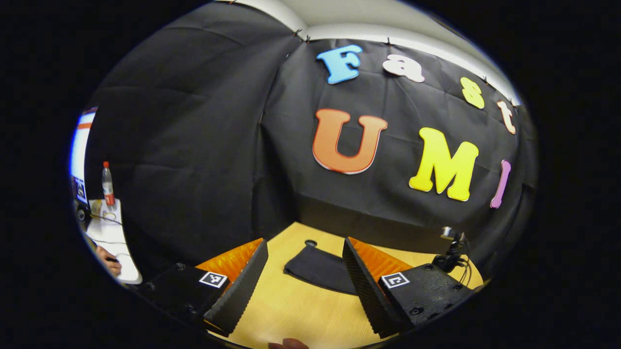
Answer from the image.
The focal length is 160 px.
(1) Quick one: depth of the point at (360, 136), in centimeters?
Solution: From where the picture was taken, the point at (360, 136) is about 58.5 centimeters away.
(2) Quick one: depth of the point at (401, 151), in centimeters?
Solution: From where the picture was taken, the point at (401, 151) is about 52.7 centimeters away.
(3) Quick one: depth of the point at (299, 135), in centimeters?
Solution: From where the picture was taken, the point at (299, 135) is about 65.0 centimeters away.
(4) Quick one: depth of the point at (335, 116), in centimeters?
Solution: From where the picture was taken, the point at (335, 116) is about 61.8 centimeters away.
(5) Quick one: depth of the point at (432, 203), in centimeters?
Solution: From where the picture was taken, the point at (432, 203) is about 46.6 centimeters away.
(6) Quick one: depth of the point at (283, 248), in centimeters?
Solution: From where the picture was taken, the point at (283, 248) is about 46.9 centimeters away.
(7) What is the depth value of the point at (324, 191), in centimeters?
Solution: Along the camera's viewing axis, the point at (324, 191) is 62.3 centimeters out.
